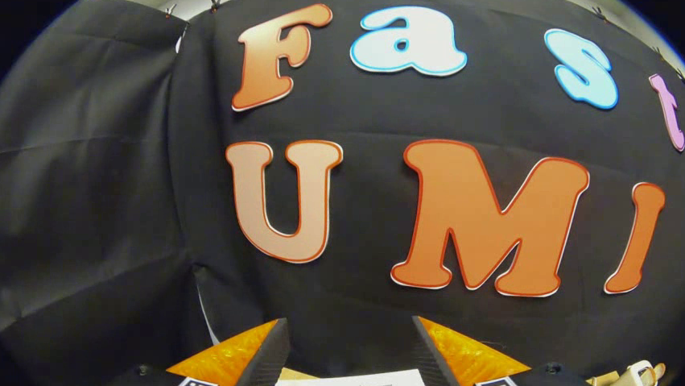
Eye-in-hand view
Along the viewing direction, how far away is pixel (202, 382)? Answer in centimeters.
5.7 centimeters
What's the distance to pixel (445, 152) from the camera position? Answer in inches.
16.1 inches
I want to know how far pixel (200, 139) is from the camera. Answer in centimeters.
64.7 centimeters
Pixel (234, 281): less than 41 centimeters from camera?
no
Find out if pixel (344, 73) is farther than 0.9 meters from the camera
no
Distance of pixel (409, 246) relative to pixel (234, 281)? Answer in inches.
21.6 inches
